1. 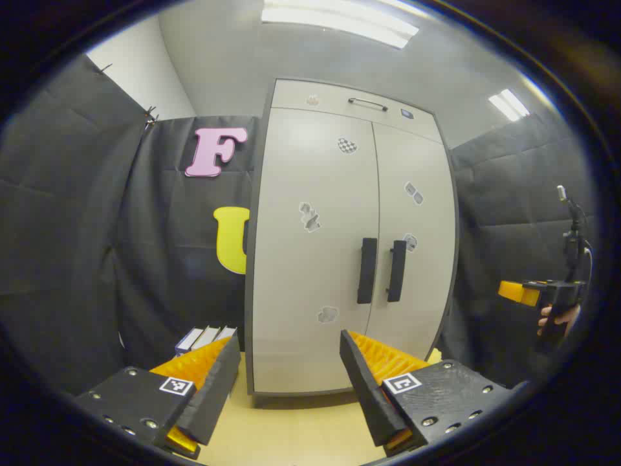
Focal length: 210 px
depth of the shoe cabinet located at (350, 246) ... 0.420 meters
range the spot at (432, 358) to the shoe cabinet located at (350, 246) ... 0.695 meters
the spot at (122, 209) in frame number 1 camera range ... 0.667 meters
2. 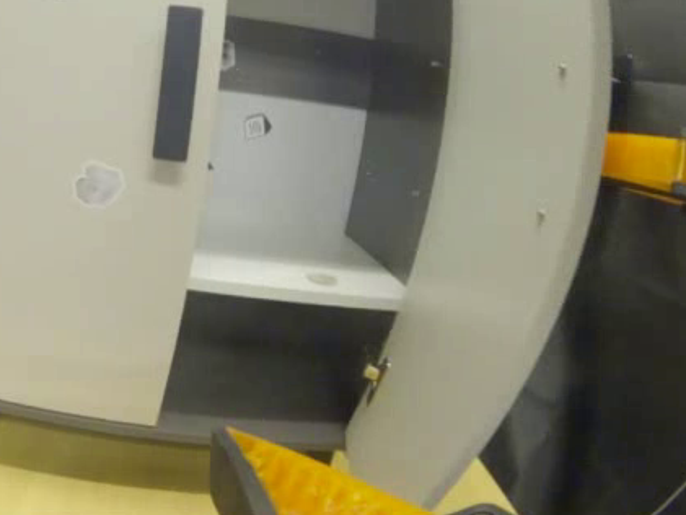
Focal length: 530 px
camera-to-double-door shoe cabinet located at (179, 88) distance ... 0.394 meters
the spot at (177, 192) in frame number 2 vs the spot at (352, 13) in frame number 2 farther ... The spot at (352, 13) in frame number 2
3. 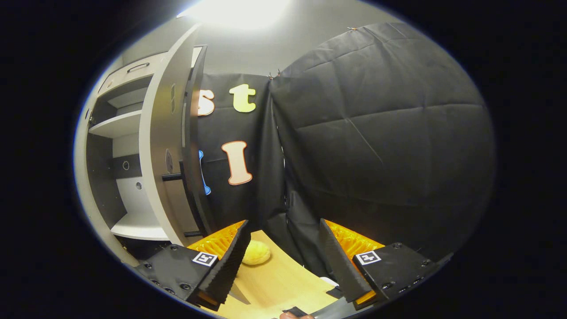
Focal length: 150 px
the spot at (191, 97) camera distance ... 0.285 meters
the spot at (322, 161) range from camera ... 0.707 meters
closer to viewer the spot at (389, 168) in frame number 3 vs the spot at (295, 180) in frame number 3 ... The spot at (389, 168) in frame number 3
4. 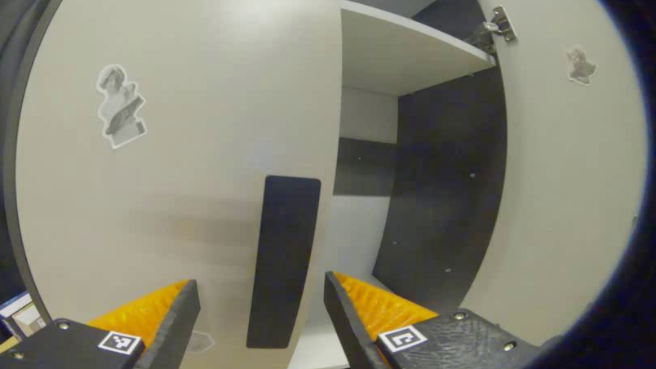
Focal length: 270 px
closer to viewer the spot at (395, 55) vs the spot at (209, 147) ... The spot at (209, 147)
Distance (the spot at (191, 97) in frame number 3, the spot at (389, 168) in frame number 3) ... 0.683 meters
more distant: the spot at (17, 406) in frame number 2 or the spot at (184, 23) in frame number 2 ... The spot at (17, 406) in frame number 2
